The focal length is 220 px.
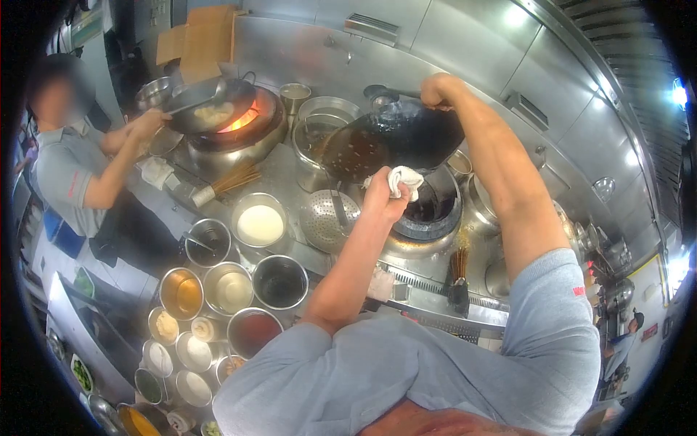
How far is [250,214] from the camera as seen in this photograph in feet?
2.358

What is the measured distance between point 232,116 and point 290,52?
51.0 cm

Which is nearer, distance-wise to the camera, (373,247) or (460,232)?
(373,247)

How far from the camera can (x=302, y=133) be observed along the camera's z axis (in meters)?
0.747

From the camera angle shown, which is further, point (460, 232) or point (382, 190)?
point (460, 232)

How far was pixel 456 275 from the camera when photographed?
2.620 feet

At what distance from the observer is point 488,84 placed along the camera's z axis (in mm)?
879

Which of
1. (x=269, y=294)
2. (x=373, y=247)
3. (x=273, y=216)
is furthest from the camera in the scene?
(x=273, y=216)

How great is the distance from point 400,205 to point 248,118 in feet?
3.254

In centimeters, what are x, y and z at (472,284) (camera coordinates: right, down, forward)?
(53.2, 40.1, 86.1)

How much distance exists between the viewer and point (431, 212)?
1003 millimetres

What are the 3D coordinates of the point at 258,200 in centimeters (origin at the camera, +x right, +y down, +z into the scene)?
(-30.6, 1.3, 65.1)

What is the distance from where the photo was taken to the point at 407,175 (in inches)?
15.05

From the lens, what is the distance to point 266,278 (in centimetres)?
59.9

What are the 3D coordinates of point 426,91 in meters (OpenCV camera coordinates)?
(0.130, -0.194, 0.363)

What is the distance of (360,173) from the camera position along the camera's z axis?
63.6 centimetres

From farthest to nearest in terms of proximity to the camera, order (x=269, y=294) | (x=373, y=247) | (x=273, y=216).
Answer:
(x=273, y=216) → (x=269, y=294) → (x=373, y=247)

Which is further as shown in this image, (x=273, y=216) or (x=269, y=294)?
(x=273, y=216)

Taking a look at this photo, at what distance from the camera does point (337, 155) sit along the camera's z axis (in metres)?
0.658

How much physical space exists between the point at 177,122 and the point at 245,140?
366mm

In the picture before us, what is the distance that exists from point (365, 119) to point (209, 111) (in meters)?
0.681

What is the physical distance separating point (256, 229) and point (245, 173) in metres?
0.272

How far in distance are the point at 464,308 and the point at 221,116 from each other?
1255 mm
